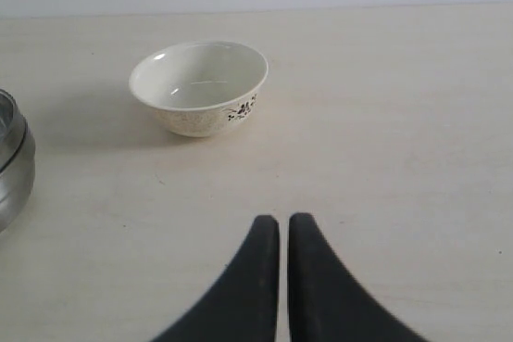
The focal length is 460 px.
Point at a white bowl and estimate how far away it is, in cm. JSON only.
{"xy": [199, 87], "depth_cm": 47.2}
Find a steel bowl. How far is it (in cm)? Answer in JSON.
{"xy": [7, 122], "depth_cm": 32.1}
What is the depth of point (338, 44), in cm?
57.9
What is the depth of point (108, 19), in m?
0.66
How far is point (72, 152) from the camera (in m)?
0.41
